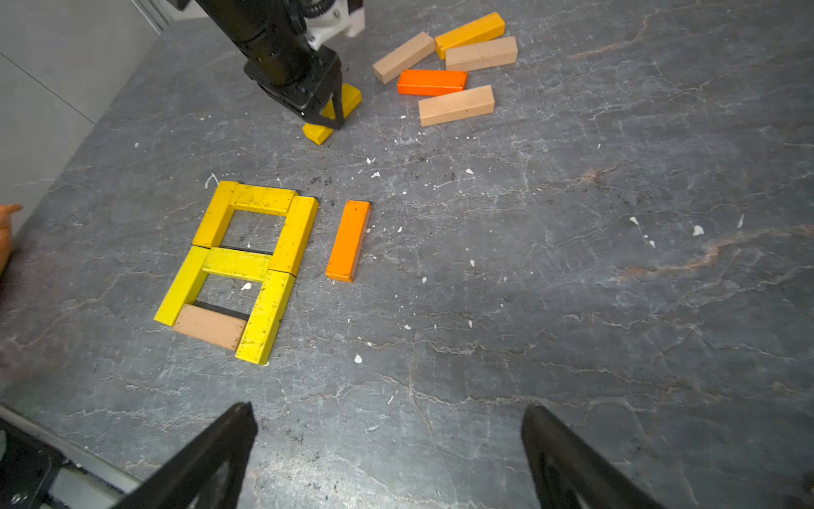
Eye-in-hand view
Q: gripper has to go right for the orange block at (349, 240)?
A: No
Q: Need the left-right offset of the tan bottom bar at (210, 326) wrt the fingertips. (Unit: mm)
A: 197 millimetres left
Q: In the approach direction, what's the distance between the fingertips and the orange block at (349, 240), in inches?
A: 8.7 inches
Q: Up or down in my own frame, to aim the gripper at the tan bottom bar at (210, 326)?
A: Down
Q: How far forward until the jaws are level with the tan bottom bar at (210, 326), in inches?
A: 7.0 inches
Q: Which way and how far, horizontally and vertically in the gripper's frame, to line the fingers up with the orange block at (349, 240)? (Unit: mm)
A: 49 millimetres left, 38 millimetres down
